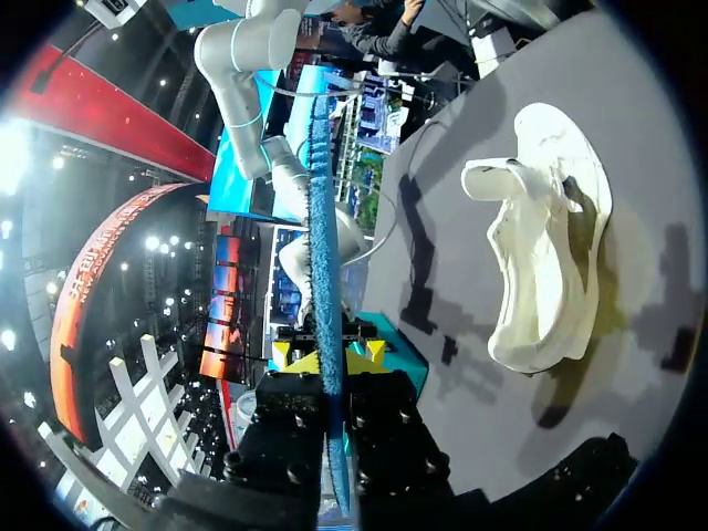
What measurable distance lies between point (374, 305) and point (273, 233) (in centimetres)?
575.3

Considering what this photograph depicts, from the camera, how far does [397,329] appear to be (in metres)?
0.640

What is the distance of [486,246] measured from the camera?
33.2 cm

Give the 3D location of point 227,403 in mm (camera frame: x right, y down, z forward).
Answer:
(-3857, 4473, 5888)

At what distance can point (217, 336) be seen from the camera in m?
5.939

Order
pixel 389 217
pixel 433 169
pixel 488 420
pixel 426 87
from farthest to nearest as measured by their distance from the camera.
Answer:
1. pixel 426 87
2. pixel 389 217
3. pixel 433 169
4. pixel 488 420

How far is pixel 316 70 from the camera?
188.6 centimetres

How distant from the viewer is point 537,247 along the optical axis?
0.191 m

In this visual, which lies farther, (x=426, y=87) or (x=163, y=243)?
(x=163, y=243)

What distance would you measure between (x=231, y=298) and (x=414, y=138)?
6532mm

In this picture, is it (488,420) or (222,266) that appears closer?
(488,420)

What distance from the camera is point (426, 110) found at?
2002 millimetres

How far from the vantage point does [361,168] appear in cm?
242.1

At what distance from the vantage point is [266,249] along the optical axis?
6.144 metres

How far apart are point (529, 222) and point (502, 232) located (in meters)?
0.056

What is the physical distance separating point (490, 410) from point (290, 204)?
0.586 m

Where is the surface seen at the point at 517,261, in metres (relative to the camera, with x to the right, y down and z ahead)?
(0.166, -0.003, 0.185)

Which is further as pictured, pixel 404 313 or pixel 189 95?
pixel 189 95

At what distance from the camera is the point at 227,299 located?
19.660 feet

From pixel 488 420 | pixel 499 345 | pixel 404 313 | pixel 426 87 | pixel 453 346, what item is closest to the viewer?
pixel 499 345

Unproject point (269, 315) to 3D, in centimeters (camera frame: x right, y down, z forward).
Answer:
(-220.6, 145.4, 633.5)

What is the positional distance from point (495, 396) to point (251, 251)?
6482mm

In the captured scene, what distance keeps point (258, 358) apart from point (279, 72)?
22.613 feet
